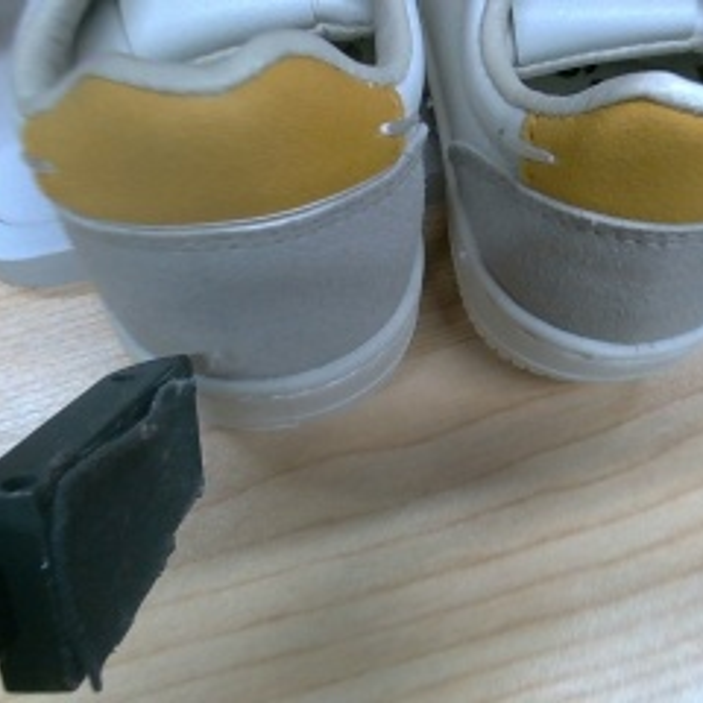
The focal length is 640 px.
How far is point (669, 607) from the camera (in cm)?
13.2
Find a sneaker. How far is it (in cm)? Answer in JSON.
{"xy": [224, 130], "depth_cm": 7.4}
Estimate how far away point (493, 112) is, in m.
0.095
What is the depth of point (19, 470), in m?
0.063
